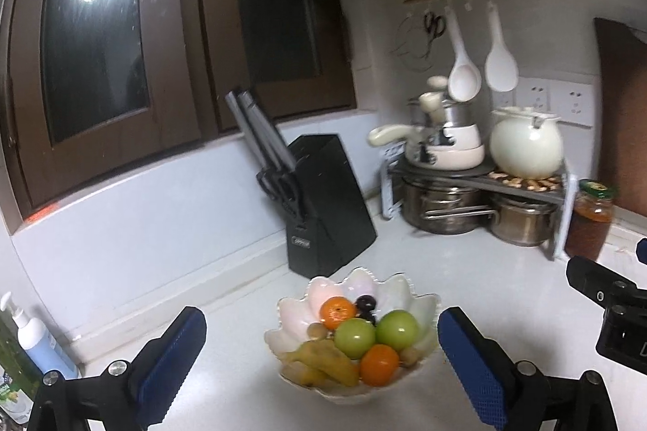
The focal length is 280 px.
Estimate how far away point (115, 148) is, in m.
0.333
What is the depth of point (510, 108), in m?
0.410
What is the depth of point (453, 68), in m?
0.454
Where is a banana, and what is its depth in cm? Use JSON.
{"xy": [321, 354], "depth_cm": 24.3}
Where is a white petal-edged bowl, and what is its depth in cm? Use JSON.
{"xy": [392, 295], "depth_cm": 35.1}
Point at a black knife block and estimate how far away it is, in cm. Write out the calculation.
Position in the image: (336, 231)
Endpoints: (325, 134), (333, 272)
Apparent size = sqrt((333 - 325)^2 + (272 - 134)^2) = 138 px
True size: about 23.1 cm
Depth = focal length * true size / apparent size = 280 * 23.1 / 138 = 46.9 cm
